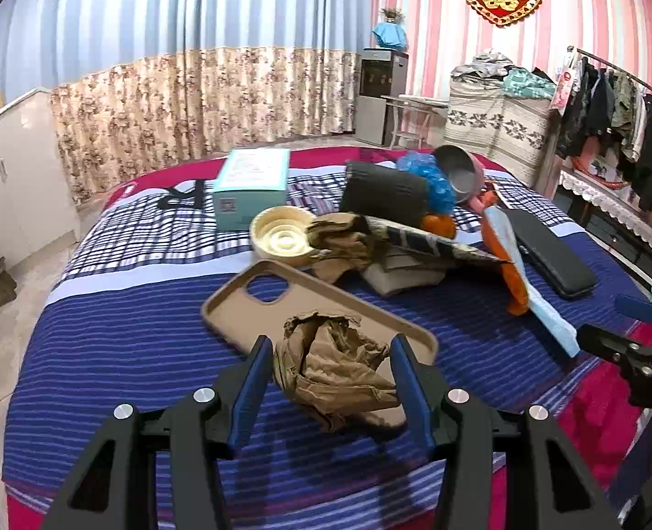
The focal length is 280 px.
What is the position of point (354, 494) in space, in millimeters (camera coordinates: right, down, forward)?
(13, 110, 103)

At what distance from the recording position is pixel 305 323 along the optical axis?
11.2 cm

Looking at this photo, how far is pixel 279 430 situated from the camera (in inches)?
5.03

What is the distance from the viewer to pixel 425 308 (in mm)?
196

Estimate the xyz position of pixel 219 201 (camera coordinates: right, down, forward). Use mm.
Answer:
(-99, -60, 248)

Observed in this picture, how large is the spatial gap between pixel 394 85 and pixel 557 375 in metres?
2.84

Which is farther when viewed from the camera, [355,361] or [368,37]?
[368,37]

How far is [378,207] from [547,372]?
18.4cm

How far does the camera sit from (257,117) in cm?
221.0

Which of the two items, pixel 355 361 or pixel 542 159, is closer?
pixel 355 361

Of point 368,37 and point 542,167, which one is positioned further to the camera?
point 368,37

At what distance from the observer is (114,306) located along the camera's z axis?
0.18m

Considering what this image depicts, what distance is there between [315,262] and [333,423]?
0.449 ft

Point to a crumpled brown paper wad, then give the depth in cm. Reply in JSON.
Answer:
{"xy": [334, 370], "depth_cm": 10.0}

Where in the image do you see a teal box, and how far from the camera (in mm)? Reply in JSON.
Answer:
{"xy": [251, 181], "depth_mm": 255}

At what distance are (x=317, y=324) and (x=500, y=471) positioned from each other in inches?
4.84

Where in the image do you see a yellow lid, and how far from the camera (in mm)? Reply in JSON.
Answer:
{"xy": [283, 241], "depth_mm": 244}

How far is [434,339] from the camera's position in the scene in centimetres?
16.8

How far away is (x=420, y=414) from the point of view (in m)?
0.07

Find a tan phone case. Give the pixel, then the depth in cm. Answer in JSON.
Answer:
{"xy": [256, 310], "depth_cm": 19.1}

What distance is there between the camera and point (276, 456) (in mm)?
117
